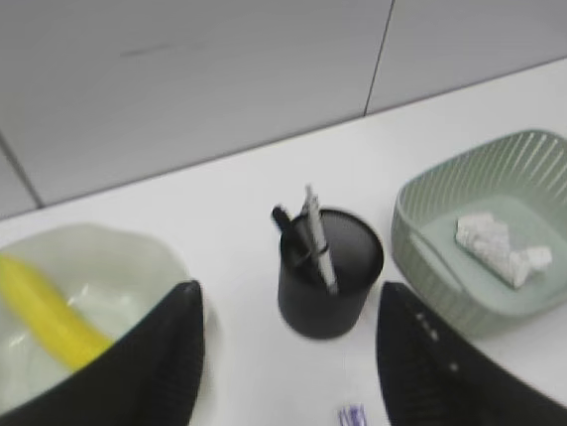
**Which side would I find the pen holder at x=320, y=310 on relative to my fingers, left or right?**
right

**How far past the fingertips, in the pointing direction, is the pen holder at x=320, y=310?**
8.2 in

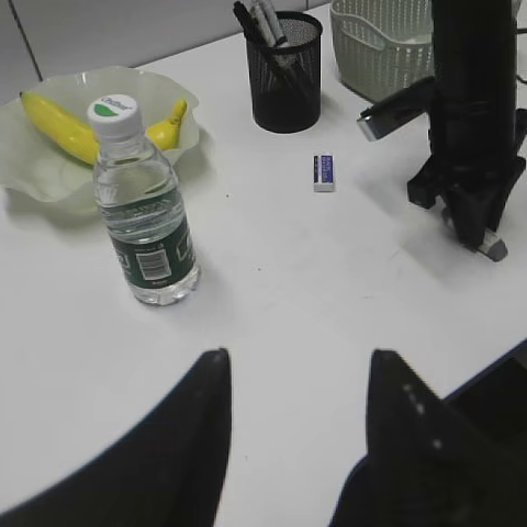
**Which side would I find the small eraser at x=323, y=171 on relative to my fingers, left or right?**
right

**How far past the fingertips, in the pointing direction, is the small eraser at x=323, y=171?**
16.9 in

